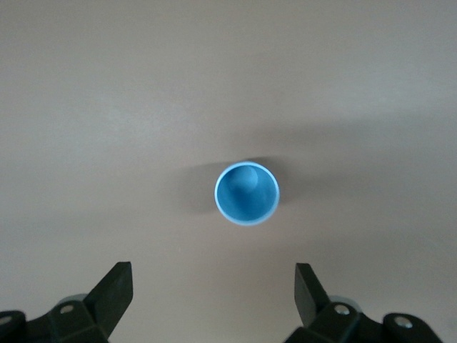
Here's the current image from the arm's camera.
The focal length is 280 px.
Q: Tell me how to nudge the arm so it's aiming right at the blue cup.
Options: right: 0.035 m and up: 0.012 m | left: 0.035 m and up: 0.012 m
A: right: 0.035 m and up: 0.012 m
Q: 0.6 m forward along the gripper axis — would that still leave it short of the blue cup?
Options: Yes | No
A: No
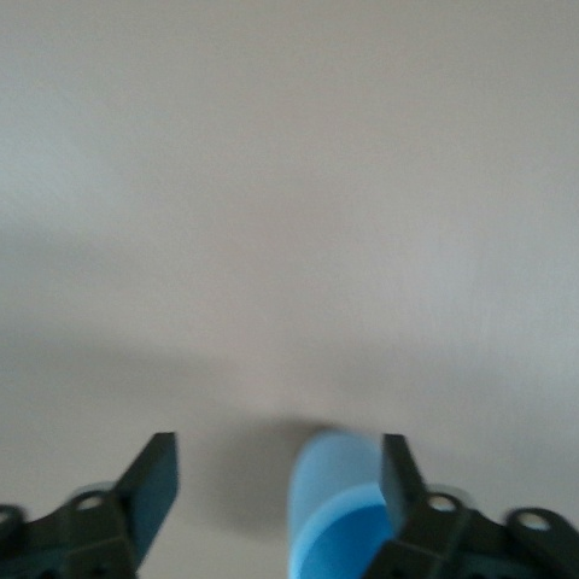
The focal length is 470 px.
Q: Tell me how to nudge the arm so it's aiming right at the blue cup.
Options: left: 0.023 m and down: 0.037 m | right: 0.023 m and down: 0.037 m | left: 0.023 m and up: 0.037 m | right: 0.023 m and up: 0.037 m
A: right: 0.023 m and down: 0.037 m
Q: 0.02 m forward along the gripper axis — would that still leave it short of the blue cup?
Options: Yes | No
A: Yes
